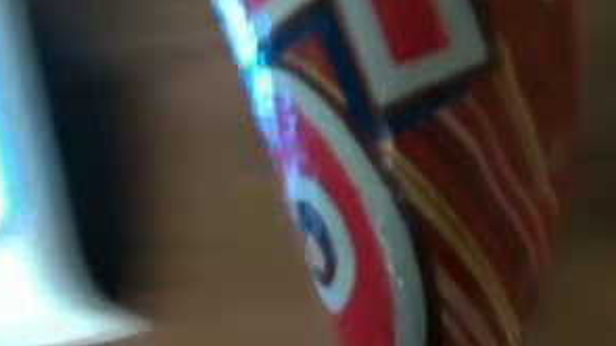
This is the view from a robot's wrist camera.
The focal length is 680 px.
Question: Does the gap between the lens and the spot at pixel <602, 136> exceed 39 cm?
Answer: no

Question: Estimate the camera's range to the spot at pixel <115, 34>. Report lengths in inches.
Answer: 10.7

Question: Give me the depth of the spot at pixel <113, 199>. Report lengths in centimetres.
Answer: 25.6

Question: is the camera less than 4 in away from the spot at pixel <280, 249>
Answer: no

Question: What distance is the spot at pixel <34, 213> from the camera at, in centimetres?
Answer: 21.5

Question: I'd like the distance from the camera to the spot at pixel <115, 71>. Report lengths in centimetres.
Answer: 26.8

